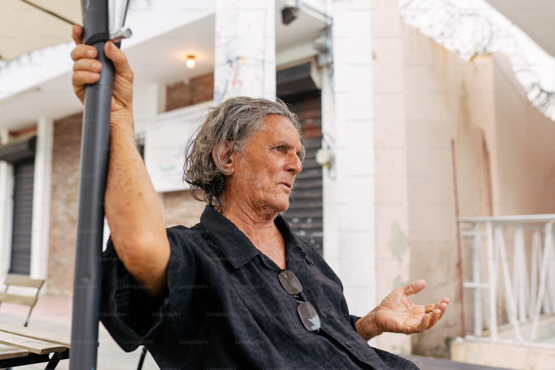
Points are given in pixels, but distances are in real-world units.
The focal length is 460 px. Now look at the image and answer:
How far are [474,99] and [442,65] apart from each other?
97 centimetres

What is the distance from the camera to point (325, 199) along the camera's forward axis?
5645mm

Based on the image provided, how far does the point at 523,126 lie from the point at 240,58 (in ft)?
19.8

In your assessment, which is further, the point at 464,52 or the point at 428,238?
the point at 464,52

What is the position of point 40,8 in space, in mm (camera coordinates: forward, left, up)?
(2562, 1328, 993)

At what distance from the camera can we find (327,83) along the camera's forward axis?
18.9ft

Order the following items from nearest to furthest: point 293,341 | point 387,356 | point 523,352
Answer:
point 293,341
point 387,356
point 523,352

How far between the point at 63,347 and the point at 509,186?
6.93 metres

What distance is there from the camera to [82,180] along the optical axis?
3.48ft

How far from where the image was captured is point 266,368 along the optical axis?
1.39 metres

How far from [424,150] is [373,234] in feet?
7.38

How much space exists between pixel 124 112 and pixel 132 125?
47 mm

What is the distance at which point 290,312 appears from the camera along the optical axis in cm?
155

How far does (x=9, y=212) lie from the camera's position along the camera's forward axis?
11.3m

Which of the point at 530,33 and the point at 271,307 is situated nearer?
the point at 271,307

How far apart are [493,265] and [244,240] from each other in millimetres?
3982

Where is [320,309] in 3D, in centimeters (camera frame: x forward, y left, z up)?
(173, -16, -47)

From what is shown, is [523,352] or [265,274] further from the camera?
[523,352]

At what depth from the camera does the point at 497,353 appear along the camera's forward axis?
4.69m

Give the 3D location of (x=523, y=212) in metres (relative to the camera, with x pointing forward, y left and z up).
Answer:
(7.45, -4.01, -0.45)

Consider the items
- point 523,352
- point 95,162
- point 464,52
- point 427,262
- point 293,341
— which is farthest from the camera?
point 464,52

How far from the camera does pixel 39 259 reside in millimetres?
10016

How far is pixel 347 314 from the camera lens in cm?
198
